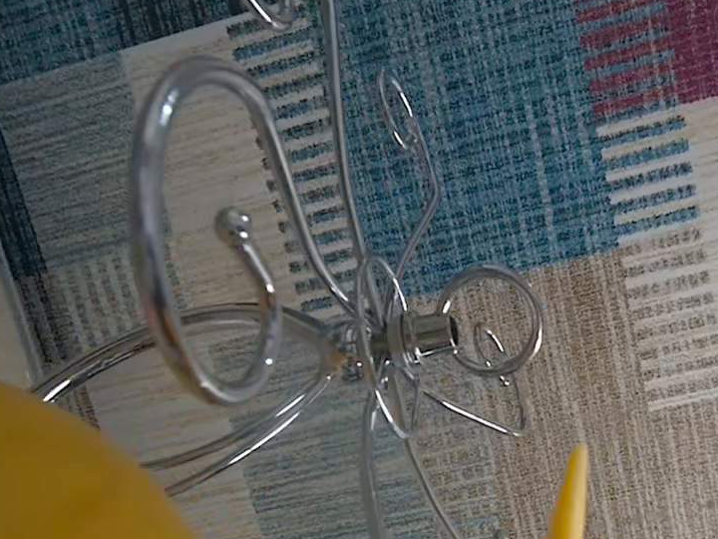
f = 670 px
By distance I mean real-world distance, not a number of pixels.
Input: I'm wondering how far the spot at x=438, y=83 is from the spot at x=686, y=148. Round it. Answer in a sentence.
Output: It comes to 19 cm.
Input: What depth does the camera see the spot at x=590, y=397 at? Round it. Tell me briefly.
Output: Maybe 49 cm.
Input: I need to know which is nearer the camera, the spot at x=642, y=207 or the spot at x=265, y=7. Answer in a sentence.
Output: Pretty sure it's the spot at x=642, y=207.
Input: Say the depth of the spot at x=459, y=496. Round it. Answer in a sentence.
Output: I'd say 52 cm.
